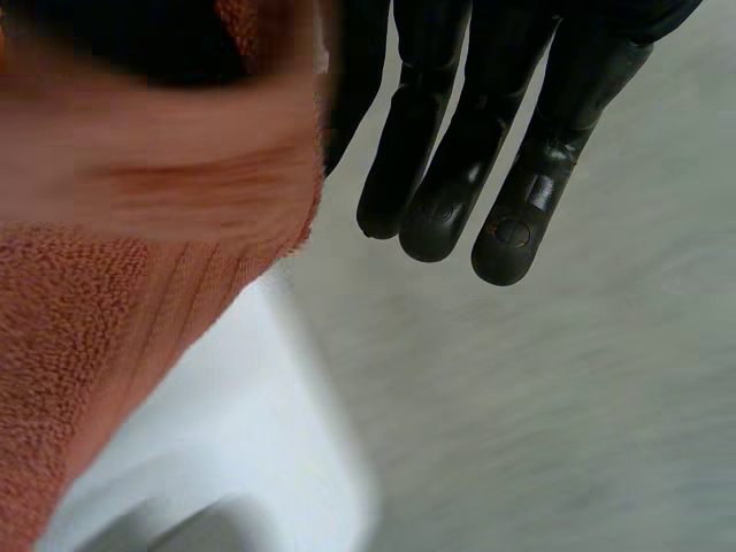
| sensor-to-spot at pixel (359, 377) distance | 0.62 m |
| dist the spot at pixel (385, 91) to the spot at pixel (135, 444) | 0.46 m |
| estimated depth of the spot at pixel (239, 366) | 0.52 m |
